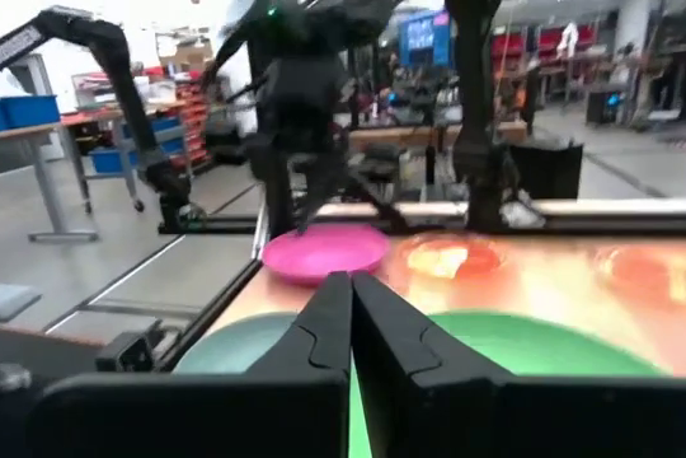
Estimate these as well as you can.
> how far in front of the tool tip is the lime plate at (531, 345), along the approach
Answer in a sentence.
That'd be 20.7 cm.
> Which way should you move, and how far in each direction, so you point directly at the lime plate at (531, 345)? Answer in a sentence.
18.8 cm right and 16.8 cm down should do it.
